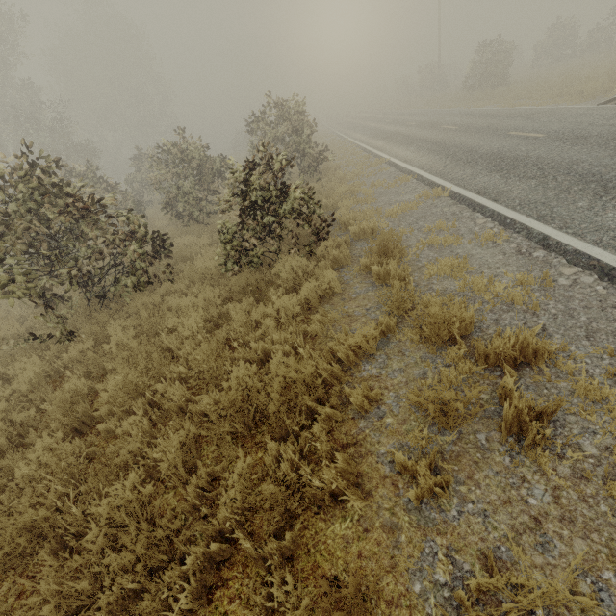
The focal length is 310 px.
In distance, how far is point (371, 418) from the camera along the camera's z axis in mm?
3340

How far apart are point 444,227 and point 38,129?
27914 mm

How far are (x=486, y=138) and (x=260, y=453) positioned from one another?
12955mm

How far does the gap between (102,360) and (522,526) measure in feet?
20.8

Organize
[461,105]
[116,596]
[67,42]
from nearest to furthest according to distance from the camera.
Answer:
1. [116,596]
2. [461,105]
3. [67,42]

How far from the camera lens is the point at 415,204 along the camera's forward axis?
26.6 feet

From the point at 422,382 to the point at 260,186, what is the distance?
511cm

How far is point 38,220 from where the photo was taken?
593cm

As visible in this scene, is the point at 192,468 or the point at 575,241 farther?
the point at 575,241

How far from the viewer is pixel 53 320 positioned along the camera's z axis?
5570mm

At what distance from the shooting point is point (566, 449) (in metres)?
2.55

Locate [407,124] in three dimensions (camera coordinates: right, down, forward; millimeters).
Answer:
(6433, -11841, 19891)

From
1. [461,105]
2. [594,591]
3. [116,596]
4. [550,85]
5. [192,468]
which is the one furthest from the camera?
[461,105]

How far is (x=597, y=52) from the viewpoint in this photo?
25.2 m

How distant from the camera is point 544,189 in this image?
20.8 ft

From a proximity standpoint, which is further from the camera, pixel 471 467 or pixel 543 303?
pixel 543 303

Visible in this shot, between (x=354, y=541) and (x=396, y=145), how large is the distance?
646 inches

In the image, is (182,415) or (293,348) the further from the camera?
(293,348)

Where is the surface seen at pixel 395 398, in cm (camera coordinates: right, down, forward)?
(96, 101, 341)

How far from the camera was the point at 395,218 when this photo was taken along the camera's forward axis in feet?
25.5
